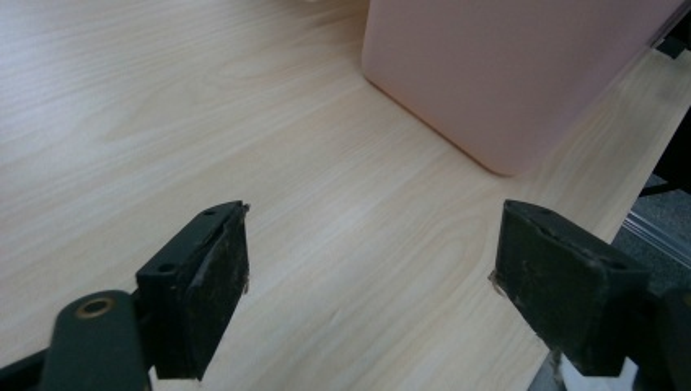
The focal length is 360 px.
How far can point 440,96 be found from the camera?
0.228m

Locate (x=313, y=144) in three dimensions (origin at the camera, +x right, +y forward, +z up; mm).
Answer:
(-20, 223, 33)

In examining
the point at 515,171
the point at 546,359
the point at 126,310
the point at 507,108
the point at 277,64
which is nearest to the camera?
the point at 126,310

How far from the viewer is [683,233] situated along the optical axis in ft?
3.419

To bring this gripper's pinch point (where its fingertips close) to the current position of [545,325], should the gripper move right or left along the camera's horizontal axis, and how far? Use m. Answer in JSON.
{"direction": "right", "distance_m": 0.037}

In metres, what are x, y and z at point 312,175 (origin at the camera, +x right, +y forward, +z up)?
(-0.020, 0.208, 0.012)

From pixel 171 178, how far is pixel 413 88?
0.161 meters

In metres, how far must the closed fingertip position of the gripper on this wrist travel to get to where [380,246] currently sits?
0.075

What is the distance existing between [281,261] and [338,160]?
75 mm

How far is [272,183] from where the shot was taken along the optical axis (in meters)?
0.200

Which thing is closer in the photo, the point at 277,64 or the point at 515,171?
the point at 515,171

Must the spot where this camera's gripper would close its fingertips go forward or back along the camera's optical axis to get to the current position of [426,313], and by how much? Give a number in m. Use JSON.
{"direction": "forward", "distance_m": 0.054}

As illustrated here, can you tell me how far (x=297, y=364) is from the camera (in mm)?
146

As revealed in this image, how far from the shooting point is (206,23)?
0.287 metres

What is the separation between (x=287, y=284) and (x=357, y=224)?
5.0 centimetres

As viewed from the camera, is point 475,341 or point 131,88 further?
point 131,88

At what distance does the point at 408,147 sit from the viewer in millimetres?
234

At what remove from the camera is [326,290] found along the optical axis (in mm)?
167

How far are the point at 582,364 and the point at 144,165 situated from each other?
0.680ft

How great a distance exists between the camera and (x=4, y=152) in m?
0.186

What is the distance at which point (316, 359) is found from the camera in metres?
0.148

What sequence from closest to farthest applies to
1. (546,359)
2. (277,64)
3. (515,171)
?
(546,359)
(515,171)
(277,64)

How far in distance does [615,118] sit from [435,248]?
8.81 inches

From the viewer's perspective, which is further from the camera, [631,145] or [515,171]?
[631,145]

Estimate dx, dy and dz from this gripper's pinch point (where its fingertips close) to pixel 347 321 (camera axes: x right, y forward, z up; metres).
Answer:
(-0.009, 0.046, -0.050)

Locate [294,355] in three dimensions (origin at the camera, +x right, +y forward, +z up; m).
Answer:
(-0.022, 0.148, -0.067)

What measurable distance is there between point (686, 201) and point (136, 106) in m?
1.524
